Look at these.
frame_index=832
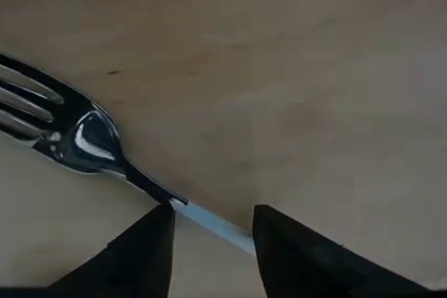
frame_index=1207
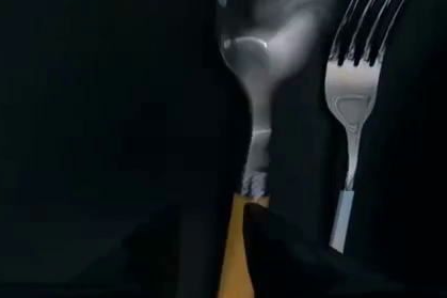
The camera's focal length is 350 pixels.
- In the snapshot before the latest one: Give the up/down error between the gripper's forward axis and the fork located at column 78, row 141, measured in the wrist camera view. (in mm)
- 28mm up
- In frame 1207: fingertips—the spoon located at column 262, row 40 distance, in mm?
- 58mm
